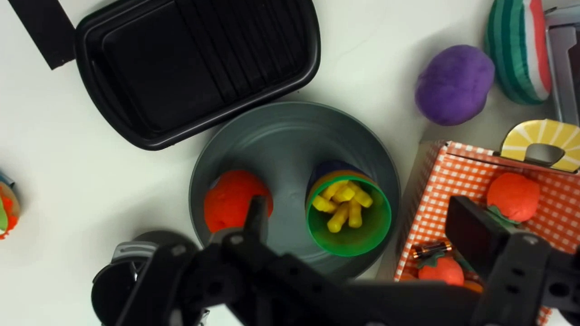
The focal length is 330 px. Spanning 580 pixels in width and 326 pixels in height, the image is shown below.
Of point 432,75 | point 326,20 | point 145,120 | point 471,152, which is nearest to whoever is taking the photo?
point 471,152

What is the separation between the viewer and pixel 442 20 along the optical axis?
0.367 metres

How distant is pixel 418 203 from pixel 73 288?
480 millimetres

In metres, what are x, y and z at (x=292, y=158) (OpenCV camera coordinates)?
(0.001, -0.006, 0.410)

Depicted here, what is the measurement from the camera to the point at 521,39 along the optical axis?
1.074 ft

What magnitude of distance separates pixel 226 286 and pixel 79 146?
15.24 inches

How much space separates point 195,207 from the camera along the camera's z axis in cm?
40.1

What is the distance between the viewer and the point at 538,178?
15.13 inches

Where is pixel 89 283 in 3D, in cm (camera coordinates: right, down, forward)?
(-28.7, 17.0, 47.2)

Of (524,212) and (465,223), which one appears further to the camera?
(524,212)

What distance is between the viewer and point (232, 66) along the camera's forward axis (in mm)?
380

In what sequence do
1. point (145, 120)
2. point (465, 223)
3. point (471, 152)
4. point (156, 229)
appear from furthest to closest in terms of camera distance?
point (156, 229) → point (145, 120) → point (471, 152) → point (465, 223)

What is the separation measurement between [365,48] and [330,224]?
0.202m

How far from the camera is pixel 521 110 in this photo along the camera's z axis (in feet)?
1.297

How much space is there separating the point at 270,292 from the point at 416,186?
0.304m

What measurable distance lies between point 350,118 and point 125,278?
326mm

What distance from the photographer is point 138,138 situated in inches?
14.85

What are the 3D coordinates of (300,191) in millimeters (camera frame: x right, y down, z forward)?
(12, 35, 425)

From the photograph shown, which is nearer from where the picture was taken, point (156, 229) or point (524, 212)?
point (524, 212)

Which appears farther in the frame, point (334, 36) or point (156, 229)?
point (156, 229)

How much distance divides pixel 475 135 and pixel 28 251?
606 millimetres

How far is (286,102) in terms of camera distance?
1.177ft

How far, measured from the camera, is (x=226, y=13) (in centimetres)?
36.3
